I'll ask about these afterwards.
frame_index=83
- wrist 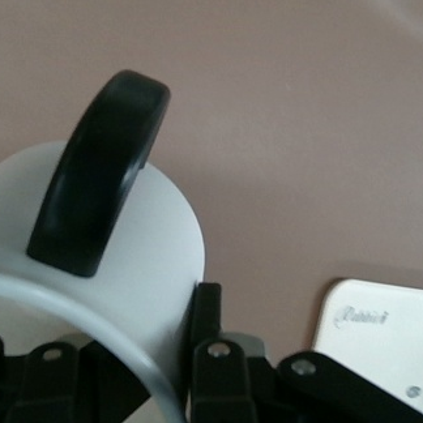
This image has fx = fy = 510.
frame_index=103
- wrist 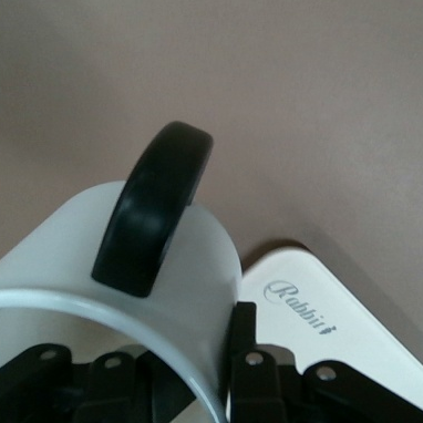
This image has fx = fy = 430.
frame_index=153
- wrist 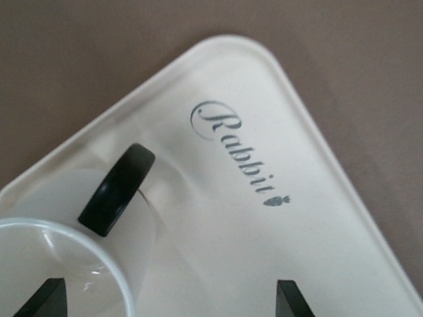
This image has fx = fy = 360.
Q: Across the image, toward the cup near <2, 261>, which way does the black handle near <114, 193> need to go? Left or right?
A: Left.
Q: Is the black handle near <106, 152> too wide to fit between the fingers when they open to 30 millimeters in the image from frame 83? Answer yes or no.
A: No.
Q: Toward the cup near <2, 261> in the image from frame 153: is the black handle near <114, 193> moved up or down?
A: Down.
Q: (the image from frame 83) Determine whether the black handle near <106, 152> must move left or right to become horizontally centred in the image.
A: Right.
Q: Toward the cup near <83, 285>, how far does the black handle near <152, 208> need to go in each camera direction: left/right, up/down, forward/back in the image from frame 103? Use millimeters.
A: Left by 16 millimeters / down by 18 millimeters / back by 1 millimeter.
